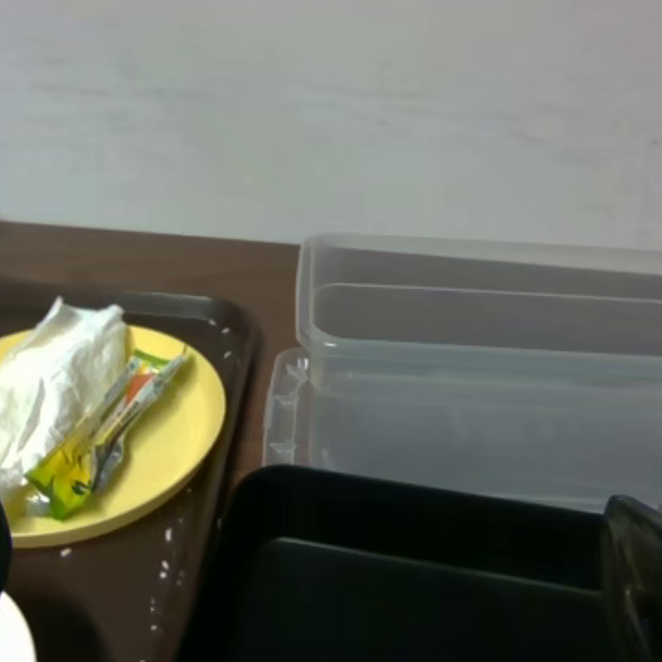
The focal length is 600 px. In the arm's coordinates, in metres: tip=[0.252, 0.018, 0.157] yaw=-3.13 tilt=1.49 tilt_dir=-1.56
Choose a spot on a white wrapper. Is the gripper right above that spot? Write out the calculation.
White wrapper: at (34, 394)
Spot straight below the gripper: below the picture
Gap right in the picture ≈ -0.149 m
Gap up in the picture ≈ 0.211 m
Picture right, in the arm's axes = (cos(yaw), sin(yaw)) = (cos(-3.13), sin(-3.13)) = (-1.000, -0.012)
Picture up, in the arm's axes = (-sin(yaw), cos(yaw)) = (0.012, -1.000)
Move = gap right * picture right + gap up * picture up = -0.149 * (-1.000, -0.012) + 0.211 * (0.012, -1.000) = (0.152, -0.209) m
New position = tip + move = (0.252, 0.018) + (0.152, -0.209) = (0.404, -0.191) m
Distance to move = sqrt(0.152^2 + (-0.209)^2) = 0.258 m
Lined up (within 0.02 m)? 0.258 >= 0.02, so no
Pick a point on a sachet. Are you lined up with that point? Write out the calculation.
Sachet: at (109, 442)
Spot straight below the gripper: below the picture
Gap right in the picture ≈ -0.102 m
Gap up in the picture ≈ 0.189 m
Picture right, in the arm's axes = (cos(yaw), sin(yaw)) = (cos(-3.13), sin(-3.13)) = (-1.000, -0.012)
Picture up, in the arm's axes = (-sin(yaw), cos(yaw)) = (0.012, -1.000)
Move = gap right * picture right + gap up * picture up = -0.102 * (-1.000, -0.012) + 0.189 * (0.012, -1.000) = (0.104, -0.188) m
New position = tip + move = (0.252, 0.018) + (0.104, -0.188) = (0.356, -0.170) m
Distance to move = sqrt(0.104^2 + (-0.188)^2) = 0.215 m
Lined up (within 0.02 m)? 0.215 >= 0.02, so no
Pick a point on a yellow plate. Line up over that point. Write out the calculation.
Yellow plate: at (190, 433)
Spot straight below the gripper: below the picture
Gap right in the picture ≈ -0.061 m
Gap up in the picture ≈ 0.210 m
Picture right, in the arm's axes = (cos(yaw), sin(yaw)) = (cos(-3.13), sin(-3.13)) = (-1.000, -0.012)
Picture up, in the arm's axes = (-sin(yaw), cos(yaw)) = (0.012, -1.000)
Move = gap right * picture right + gap up * picture up = -0.061 * (-1.000, -0.012) + 0.210 * (0.012, -1.000) = (0.064, -0.209) m
New position = tip + move = (0.252, 0.018) + (0.064, -0.209) = (0.316, -0.191) m
Distance to move = sqrt(0.064^2 + (-0.209)^2) = 0.219 m
Lined up before the move (within 0.02 m)? 0.219 >= 0.02, so no
